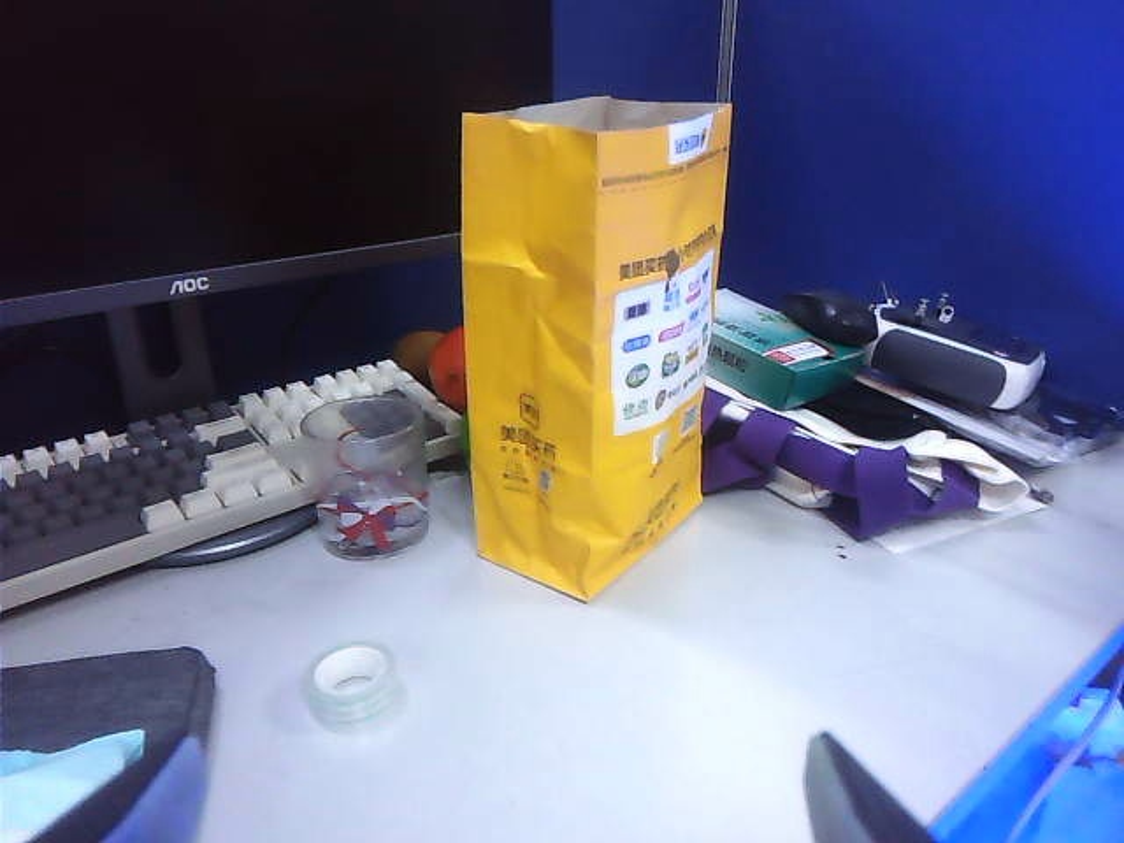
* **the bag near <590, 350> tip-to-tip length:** 31.9 cm
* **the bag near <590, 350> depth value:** 41.8 cm
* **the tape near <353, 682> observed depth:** 42.9 cm
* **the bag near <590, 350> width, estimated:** 14.8 cm
